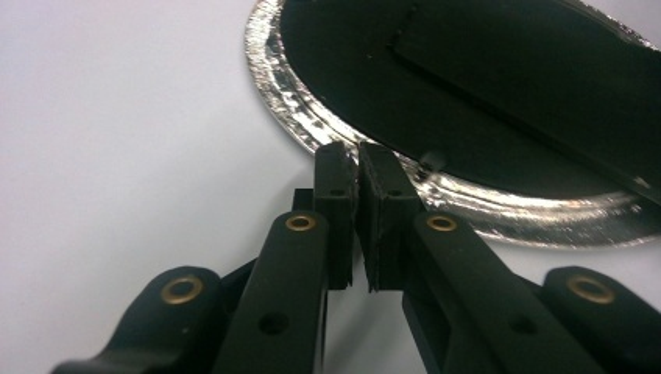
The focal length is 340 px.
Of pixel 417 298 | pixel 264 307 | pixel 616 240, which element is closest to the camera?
pixel 264 307

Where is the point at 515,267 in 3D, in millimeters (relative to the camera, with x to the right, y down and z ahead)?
(54, 23, 98)

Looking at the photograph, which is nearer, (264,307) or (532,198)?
(264,307)

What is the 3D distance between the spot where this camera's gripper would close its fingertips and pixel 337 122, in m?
0.02

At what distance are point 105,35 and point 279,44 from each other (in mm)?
76

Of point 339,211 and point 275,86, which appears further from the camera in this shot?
point 275,86

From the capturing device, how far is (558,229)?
10.0 cm

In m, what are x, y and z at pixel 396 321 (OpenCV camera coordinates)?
(0.019, 0.038, 0.097)

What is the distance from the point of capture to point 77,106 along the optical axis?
0.13m

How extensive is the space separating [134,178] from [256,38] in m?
0.07

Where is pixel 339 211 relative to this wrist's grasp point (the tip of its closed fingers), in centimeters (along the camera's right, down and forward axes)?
(-0.3, 1.0, -3.0)

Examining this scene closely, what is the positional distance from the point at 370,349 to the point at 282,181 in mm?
58

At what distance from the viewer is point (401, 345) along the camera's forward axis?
0.09 meters

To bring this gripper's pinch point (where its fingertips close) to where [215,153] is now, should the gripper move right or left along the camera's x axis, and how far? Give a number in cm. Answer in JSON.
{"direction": "left", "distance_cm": 4.5}

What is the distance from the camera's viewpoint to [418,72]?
0.13m

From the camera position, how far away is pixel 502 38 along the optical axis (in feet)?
0.47

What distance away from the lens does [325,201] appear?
0.08 meters

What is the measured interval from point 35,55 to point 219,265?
0.12 m

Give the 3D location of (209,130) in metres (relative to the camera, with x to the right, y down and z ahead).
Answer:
(-0.044, -0.021, 0.123)

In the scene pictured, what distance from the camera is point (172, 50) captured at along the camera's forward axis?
0.457 feet

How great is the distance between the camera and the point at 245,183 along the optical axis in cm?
11.4

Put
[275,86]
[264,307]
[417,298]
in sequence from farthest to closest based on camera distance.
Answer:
[275,86] → [417,298] → [264,307]

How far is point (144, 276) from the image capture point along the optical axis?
0.10m

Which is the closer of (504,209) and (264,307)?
(264,307)

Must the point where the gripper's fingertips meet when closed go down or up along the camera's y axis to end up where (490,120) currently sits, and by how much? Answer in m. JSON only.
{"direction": "up", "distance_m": 0.019}

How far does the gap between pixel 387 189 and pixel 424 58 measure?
0.08m
